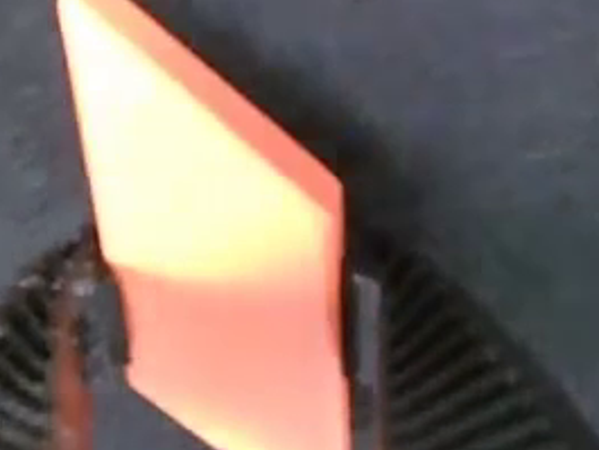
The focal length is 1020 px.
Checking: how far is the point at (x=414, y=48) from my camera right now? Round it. Somewhere near 4 in.
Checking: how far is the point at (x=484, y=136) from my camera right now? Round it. Somewhere near 4 in.
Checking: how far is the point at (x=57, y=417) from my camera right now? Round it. Somewhere near 4 in.
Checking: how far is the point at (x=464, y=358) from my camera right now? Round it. Somewhere near 4 in.
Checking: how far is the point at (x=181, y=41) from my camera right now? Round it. Somewhere near 4 in.
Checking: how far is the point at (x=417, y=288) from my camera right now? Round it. Somewhere near 5 in.
